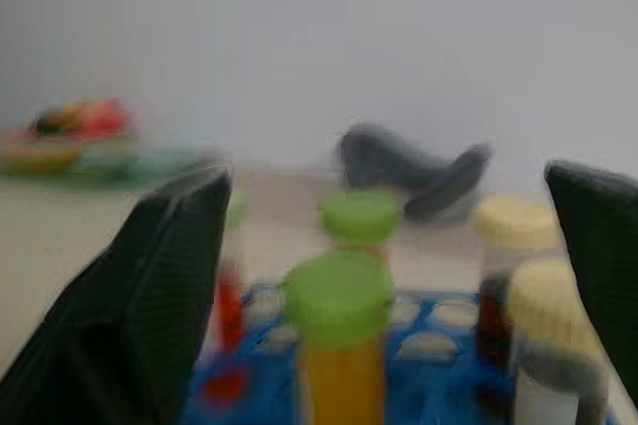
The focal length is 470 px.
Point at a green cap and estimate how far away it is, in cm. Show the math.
Position in the image: (338, 291)
Endpoints: (284, 298), (391, 298)
Size in the image = 391 − 284 = 107 px
Real size ≈ 3.3 cm
Depth = focal length × real size / size in the image = 470 × 3.3 / 107 = 14.5 cm
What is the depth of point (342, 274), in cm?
15.0
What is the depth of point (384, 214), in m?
0.20
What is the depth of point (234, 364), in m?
0.21
